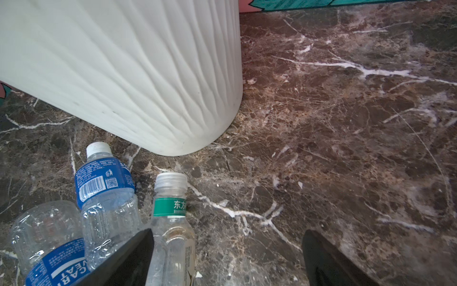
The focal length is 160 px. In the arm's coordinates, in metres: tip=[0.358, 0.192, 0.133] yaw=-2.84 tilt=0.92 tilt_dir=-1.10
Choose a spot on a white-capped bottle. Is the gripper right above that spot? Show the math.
White-capped bottle: pixel (172, 196)
Where the gripper would land: (245, 233)
Error right in the image ~ -0.080 m
Error up in the image ~ 0.038 m
Image right, in the arm's axes = (cos(yaw), sin(yaw)) = (cos(-2.84), sin(-2.84)) = (-0.955, -0.297)
Image up, in the arm's axes = (-sin(yaw), cos(yaw)) = (0.297, -0.955)
Move = error right * image right + error up * image up = -0.080 * (-0.955, -0.297) + 0.038 * (0.297, -0.955) = (0.088, -0.013) m
Target = tip + move = (0.358, 0.192) + (0.088, -0.013) = (0.446, 0.179) m
Length of the move = sqrt(0.088**2 + (-0.013)**2) = 0.089 m
Lined up (within 0.02 m)? 0.089 >= 0.02, so no
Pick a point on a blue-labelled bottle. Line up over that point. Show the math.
Blue-labelled bottle: pixel (107, 200)
Where the gripper would land: (245, 233)
Error right in the image ~ -0.157 m
Error up in the image ~ 0.034 m
Image right, in the arm's axes = (cos(yaw), sin(yaw)) = (cos(-2.84), sin(-2.84)) = (-0.955, -0.297)
Image up, in the arm's axes = (-sin(yaw), cos(yaw)) = (0.297, -0.955)
Move = error right * image right + error up * image up = -0.157 * (-0.955, -0.297) + 0.034 * (0.297, -0.955) = (0.160, 0.014) m
Target = tip + move = (0.358, 0.192) + (0.160, 0.014) = (0.518, 0.206) m
Length of the move = sqrt(0.160**2 + 0.014**2) = 0.161 m
Lined up before moving (within 0.02 m)? 0.161 >= 0.02, so no
